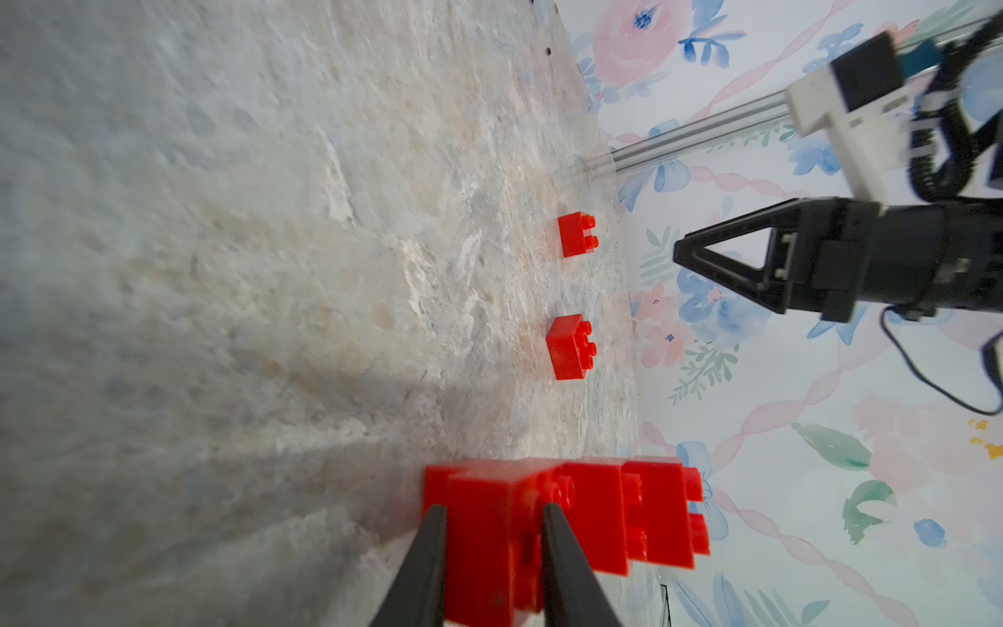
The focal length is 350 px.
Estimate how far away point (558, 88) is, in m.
0.347
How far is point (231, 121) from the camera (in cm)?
7.8
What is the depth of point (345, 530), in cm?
9.0
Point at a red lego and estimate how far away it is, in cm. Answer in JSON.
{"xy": [576, 223], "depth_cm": 28.7}
